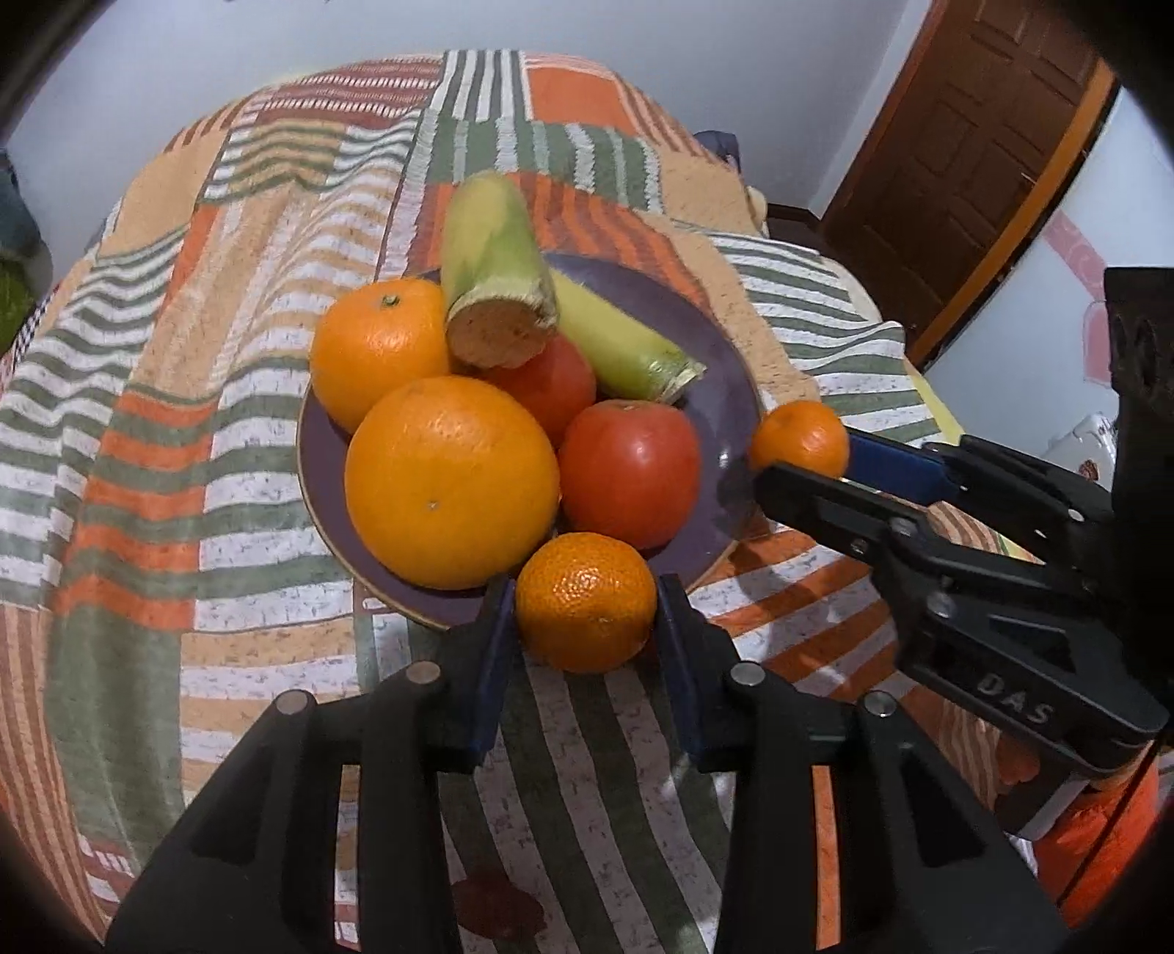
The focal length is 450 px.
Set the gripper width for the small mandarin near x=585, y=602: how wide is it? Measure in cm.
3.5cm
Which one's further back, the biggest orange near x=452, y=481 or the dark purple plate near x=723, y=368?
the dark purple plate
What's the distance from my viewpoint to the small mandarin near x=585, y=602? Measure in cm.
10.2cm
